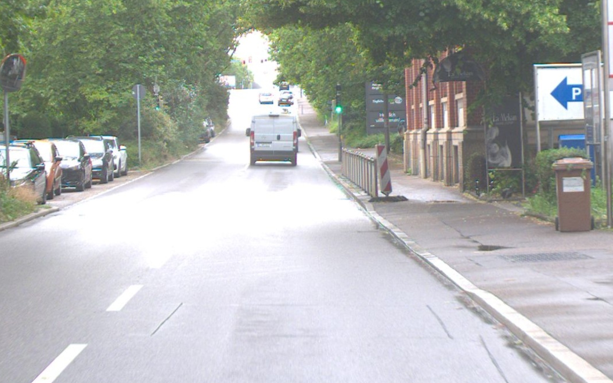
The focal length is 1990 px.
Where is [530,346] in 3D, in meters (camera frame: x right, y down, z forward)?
(1.63, 1.12, 14.50)

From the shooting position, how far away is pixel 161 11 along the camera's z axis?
77.0 meters

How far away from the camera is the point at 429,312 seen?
17.4 metres

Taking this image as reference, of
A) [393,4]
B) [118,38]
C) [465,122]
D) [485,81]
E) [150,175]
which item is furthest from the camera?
[118,38]

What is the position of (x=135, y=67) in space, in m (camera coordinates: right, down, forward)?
(-6.63, -4.77, 76.96)

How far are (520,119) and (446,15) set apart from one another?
3.30 metres

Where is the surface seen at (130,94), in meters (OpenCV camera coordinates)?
(-6.67, -3.64, 75.48)

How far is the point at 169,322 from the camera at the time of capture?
634 inches

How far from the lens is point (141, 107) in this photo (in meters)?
75.9

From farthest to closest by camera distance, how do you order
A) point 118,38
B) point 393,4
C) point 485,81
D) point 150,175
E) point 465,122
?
point 118,38 > point 150,175 > point 465,122 > point 485,81 > point 393,4

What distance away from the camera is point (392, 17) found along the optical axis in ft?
133

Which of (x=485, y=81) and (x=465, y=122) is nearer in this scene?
(x=485, y=81)

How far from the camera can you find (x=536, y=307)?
17054mm

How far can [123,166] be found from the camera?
62.6 m

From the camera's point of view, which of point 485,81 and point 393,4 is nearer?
point 393,4

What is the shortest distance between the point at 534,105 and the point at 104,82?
37.3 m

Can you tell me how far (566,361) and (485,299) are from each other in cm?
570

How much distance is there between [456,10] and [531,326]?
2597 centimetres

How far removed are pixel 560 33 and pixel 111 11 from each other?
3917cm

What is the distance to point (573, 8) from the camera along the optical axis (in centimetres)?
3739

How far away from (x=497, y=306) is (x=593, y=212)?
11.5m

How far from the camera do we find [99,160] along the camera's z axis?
56103 millimetres
